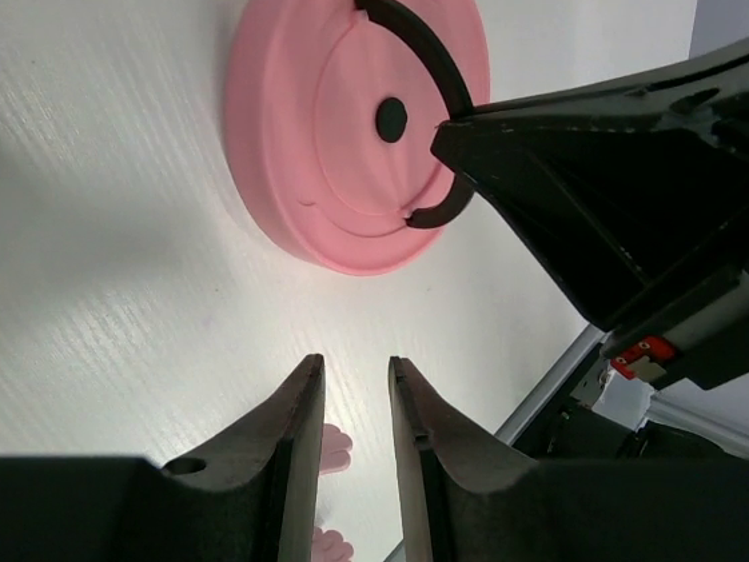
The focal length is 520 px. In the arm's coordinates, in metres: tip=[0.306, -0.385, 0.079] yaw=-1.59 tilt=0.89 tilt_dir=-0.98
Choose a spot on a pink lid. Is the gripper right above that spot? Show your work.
Pink lid: at (330, 182)
Where the gripper would land: (234, 301)
Gap right in the image ≈ 0.032 m
Gap up in the image ≈ 0.043 m
Image right, in the arm's axes = (cos(yaw), sin(yaw)) = (cos(-1.59), sin(-1.59)) = (-0.019, -1.000)
Image up, in the arm's axes = (-sin(yaw), cos(yaw)) = (1.000, -0.019)
Move = gap right · image right + gap up · image up = 0.032 · (-0.019, -1.000) + 0.043 · (1.000, -0.019) = (0.042, -0.033) m
New position = tip + move = (0.306, -0.385) + (0.042, -0.033) = (0.348, -0.418) m
Distance to move = √(0.042² + (-0.033)²) = 0.053 m
Lined up (within 0.02 m)? 0.053 ≥ 0.02, so no
